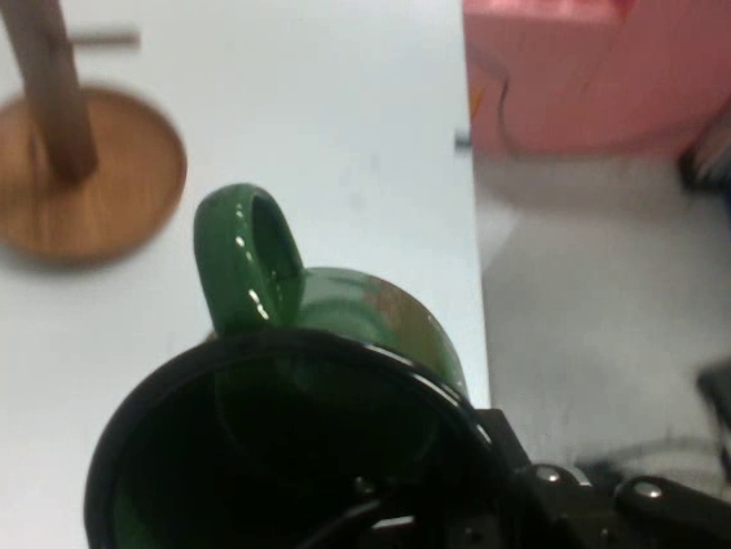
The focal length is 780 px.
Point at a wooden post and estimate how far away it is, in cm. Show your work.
Pixel: (35, 26)
Opposite edges: (26, 94), (77, 78)
Size in the image = sqrt((77 - 26)^2 + (94 - 78)^2) = 53 px
Real size: about 2.9 cm
Distance = focal length * real size / size in the image = 780 * 2.9 / 53 = 42.7 cm
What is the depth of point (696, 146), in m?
1.400
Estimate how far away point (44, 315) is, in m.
0.509
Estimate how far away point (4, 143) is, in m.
0.539
